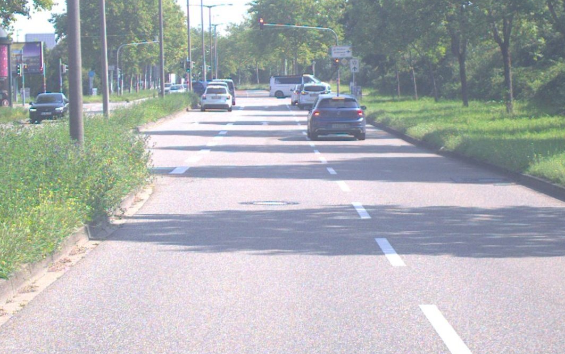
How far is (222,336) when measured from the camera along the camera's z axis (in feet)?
37.4

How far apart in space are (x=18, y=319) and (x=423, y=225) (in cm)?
907

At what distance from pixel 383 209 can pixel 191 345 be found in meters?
12.5

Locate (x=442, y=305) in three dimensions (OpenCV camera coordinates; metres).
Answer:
(1.15, 0.91, 13.14)

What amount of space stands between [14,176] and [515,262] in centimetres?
456

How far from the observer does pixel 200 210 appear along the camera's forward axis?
22753mm

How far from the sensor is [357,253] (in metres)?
17.1

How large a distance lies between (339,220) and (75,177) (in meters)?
3.69

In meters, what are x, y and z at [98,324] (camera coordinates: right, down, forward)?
(-1.20, 0.95, 11.87)

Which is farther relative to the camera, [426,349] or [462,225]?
[462,225]

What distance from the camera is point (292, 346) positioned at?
35.6 ft

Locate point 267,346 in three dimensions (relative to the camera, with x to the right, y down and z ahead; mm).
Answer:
(-90, 1004, 10962)

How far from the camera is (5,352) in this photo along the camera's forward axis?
10.7 metres

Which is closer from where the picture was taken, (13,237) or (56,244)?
(13,237)

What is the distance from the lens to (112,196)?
19439 millimetres

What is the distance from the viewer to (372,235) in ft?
63.0

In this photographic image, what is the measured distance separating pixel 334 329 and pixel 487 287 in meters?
2.99

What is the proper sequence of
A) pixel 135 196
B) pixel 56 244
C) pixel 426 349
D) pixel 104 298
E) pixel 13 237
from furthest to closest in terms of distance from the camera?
pixel 135 196 → pixel 56 244 → pixel 13 237 → pixel 104 298 → pixel 426 349

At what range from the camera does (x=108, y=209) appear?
19.4 meters

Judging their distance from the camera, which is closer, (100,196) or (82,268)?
(82,268)

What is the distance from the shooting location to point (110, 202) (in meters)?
19.5

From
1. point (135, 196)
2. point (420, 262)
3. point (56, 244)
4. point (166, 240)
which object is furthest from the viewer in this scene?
point (135, 196)

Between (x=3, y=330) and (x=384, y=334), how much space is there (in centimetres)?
239
